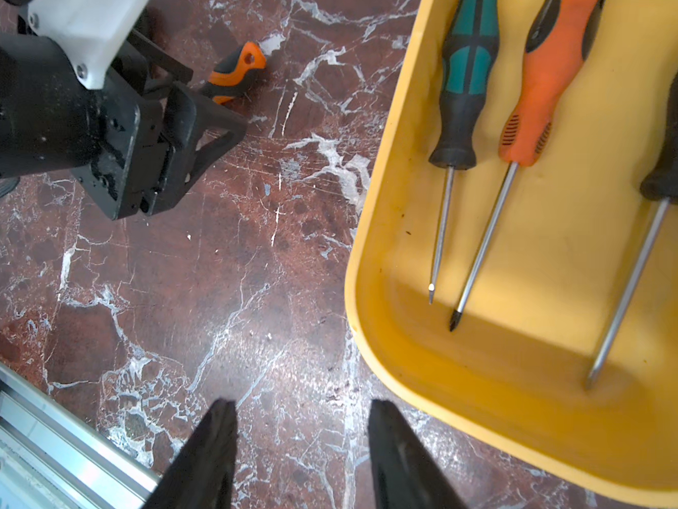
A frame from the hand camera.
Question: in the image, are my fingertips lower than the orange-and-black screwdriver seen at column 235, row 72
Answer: Yes.

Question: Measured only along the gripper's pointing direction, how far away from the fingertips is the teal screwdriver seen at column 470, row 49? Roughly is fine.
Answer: Looking down the gripper's axis, the fingertips are behind the teal screwdriver seen at column 470, row 49 by 0.15 m.

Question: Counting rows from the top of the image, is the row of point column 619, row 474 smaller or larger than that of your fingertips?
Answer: The row number is larger for point column 619, row 474.

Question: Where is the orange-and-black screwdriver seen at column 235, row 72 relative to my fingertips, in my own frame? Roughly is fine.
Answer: The fingertips will meet the orange-and-black screwdriver seen at column 235, row 72 after a gripper-frame move of 0.05 m left, 0.06 m up and 0.21 m forward.

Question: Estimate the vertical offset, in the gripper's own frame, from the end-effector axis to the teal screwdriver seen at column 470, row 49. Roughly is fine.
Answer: In the gripper's frame, the teal screwdriver seen at column 470, row 49 sits relative to its pointing line, up or down, at 0.08 m up.

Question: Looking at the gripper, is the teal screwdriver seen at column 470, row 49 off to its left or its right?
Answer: Measured against the claw, the teal screwdriver seen at column 470, row 49 lies right.

